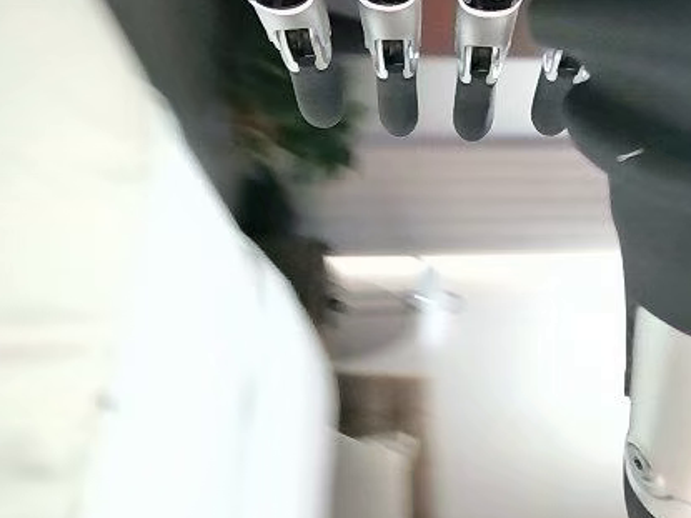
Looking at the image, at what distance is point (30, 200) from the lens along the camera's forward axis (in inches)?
21.24

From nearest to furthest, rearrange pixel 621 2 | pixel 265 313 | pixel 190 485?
pixel 621 2 < pixel 190 485 < pixel 265 313

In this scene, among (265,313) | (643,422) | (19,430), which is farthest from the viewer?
(265,313)

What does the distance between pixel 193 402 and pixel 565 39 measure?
2.827ft

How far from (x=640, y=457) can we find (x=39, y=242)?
0.577 m

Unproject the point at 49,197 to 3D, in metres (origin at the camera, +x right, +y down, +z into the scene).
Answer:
(-0.289, -0.063, 0.562)

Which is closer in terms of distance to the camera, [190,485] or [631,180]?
[631,180]

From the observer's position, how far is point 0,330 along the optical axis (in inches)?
19.38

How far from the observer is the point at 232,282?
1.020 metres

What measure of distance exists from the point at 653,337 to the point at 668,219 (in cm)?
1.9

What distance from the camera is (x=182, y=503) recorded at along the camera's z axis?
2.595 feet

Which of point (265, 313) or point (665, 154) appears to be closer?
point (665, 154)

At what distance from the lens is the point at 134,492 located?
676 millimetres

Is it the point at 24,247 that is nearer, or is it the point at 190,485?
the point at 24,247

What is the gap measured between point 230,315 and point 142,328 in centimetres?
30.2

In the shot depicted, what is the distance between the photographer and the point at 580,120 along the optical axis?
62 millimetres

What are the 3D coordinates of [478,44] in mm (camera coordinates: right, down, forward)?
(39, -64, 145)

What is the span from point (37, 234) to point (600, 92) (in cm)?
58.1

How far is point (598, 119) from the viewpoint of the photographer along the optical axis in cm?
5.9

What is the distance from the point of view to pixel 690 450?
0.220 feet

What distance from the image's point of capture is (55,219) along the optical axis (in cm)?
56.6

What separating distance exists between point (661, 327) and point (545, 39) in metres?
0.042

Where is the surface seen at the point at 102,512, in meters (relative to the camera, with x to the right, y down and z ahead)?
(-0.255, 0.270, 0.613)
